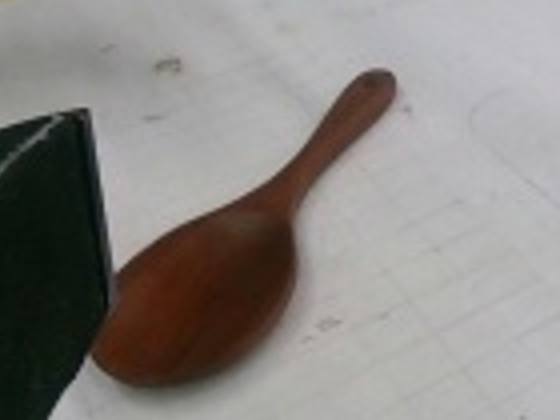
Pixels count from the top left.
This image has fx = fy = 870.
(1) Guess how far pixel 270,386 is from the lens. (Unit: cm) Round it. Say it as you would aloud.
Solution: Thirty-two centimetres
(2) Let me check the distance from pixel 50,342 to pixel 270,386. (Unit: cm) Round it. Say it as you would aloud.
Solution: Twenty-four centimetres
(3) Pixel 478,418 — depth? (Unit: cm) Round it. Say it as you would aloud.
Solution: Twenty-nine centimetres
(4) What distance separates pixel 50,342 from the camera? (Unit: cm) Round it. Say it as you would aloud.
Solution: Nine centimetres
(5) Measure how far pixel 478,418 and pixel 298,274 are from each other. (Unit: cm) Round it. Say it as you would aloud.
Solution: Ten centimetres
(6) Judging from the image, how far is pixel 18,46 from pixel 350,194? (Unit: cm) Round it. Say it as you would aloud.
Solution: Twenty-nine centimetres
